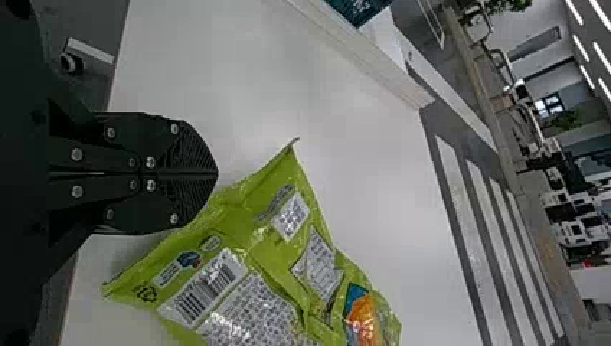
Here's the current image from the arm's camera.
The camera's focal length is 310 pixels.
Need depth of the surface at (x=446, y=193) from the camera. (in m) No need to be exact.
2.98 metres.

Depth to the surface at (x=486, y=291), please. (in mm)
2865 millimetres.

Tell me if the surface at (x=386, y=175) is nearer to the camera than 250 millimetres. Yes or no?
No.

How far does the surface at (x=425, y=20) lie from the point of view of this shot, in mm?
5330 millimetres.

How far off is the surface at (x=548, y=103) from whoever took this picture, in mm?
11745 millimetres.

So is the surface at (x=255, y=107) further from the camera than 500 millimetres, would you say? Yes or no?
No.

